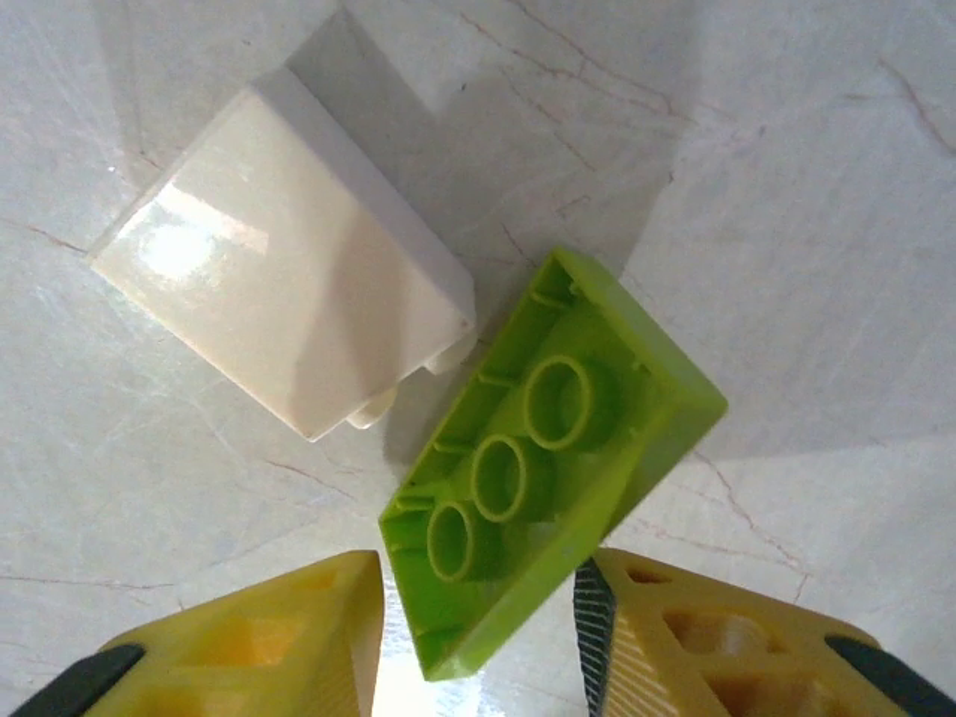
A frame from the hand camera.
Question: Edge to edge, how wide is the cream brick at x=286, y=278? Answer in centimeters.
Answer: From the image, the width of the cream brick at x=286, y=278 is estimated at 3.8 cm.

Question: I'm wondering how far the lime brick at x=547, y=448 is from the cream brick at x=286, y=278. Answer in centimeters.
Answer: In the real scene, the cream brick at x=286, y=278 and the lime brick at x=547, y=448 are separated by 3.8 cm, point to point.

